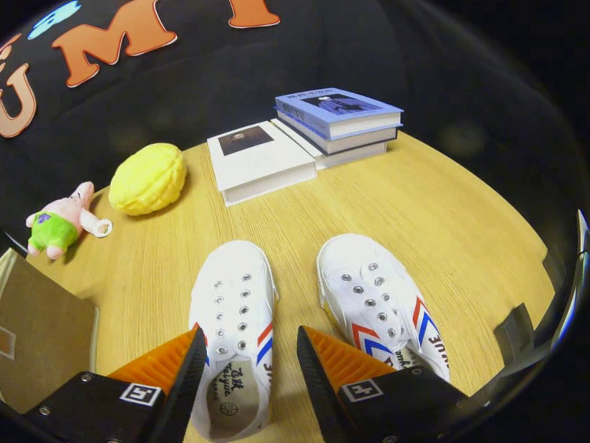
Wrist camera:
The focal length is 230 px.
<question>Check if the spot at 438,144 is closer to camera than the wooden table at 416,203. Answer yes or no.</question>
<answer>No.</answer>
<question>Say the depth of the white book at 258,160. No need to be exact.</question>
<answer>39 cm.</answer>
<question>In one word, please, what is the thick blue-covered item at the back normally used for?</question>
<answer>Reading</answer>
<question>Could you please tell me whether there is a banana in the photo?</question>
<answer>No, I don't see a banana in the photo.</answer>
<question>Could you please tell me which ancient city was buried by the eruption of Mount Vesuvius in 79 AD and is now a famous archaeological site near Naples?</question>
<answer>Pompeii</answer>
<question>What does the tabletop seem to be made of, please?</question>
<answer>Wood or wood-look laminate</answer>
